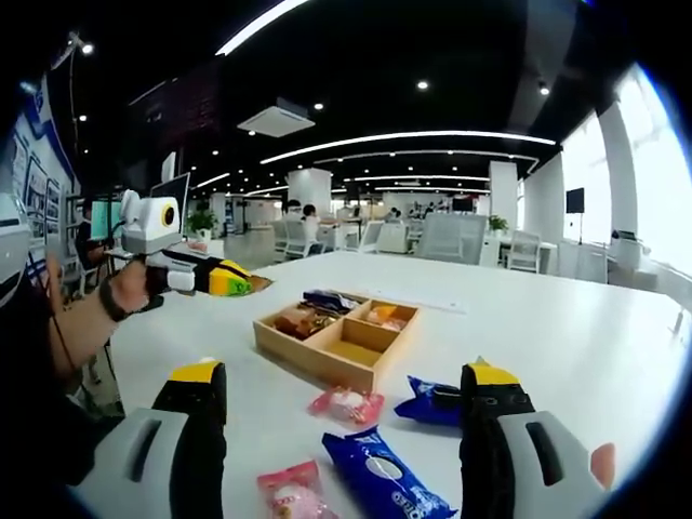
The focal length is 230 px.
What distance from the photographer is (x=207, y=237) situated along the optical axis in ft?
6.297

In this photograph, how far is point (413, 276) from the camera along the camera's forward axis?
775 millimetres

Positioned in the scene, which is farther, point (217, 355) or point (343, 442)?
point (217, 355)

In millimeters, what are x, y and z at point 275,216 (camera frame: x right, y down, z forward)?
(-1613, -1104, 5122)

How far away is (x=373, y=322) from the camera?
14.87 inches

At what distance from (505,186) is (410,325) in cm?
566.8

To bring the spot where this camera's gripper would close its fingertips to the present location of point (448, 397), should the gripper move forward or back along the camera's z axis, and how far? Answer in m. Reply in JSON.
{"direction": "forward", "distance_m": 0.050}

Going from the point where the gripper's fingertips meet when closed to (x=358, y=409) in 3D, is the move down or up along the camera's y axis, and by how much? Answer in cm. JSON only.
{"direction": "down", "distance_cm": 9.2}

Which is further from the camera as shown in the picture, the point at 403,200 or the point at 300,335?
the point at 403,200

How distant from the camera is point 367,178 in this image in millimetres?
5541

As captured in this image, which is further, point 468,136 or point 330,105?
point 468,136

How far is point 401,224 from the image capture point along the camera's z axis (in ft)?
17.381

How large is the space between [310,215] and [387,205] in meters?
2.627

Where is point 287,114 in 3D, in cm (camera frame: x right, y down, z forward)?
(-80.6, -212.8, 266.4)

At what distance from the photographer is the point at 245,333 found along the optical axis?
0.375 metres

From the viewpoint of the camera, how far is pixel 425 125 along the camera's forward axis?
3342 mm

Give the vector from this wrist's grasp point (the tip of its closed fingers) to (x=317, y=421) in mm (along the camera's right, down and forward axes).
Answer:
(-39, 110, 69)

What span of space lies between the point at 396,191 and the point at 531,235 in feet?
11.531

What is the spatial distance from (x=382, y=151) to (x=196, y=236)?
4451 mm

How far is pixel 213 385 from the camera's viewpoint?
7.6cm

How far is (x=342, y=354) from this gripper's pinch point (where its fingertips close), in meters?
0.208

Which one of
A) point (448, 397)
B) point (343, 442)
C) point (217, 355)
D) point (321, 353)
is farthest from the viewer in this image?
point (217, 355)

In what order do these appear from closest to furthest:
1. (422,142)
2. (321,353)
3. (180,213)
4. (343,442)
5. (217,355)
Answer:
(343,442) < (321,353) < (217,355) < (180,213) < (422,142)

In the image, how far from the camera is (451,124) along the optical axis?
312.3 centimetres

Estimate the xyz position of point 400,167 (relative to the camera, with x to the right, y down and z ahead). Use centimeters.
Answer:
(143.2, -244.0, 526.9)

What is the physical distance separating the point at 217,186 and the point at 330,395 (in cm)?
633.0

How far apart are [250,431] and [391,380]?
0.185m
